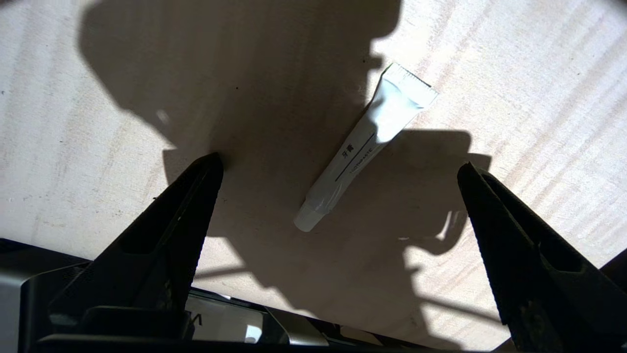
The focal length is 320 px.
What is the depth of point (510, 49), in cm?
10.0
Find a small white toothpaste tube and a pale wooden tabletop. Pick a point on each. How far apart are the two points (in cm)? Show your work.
Small white toothpaste tube: pixel (362, 147), depth ≈ 11.5 cm
Pale wooden tabletop: pixel (74, 147), depth ≈ 11.8 cm
Difference across the image ≈ 10.7 cm
Depth difference = 11.8 - 11.5 = 0.3 cm
Straight-line distance = √(difference across the image² + depth difference²) = √(10.7² + 0.3²) = 10.7 cm
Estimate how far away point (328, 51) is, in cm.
9.9
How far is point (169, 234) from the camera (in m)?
0.077
